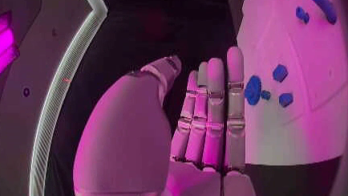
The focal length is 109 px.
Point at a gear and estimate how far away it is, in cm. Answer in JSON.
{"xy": [253, 88], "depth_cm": 19.4}
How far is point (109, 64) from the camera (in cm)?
107.8
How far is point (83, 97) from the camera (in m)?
1.04
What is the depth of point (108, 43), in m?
1.21
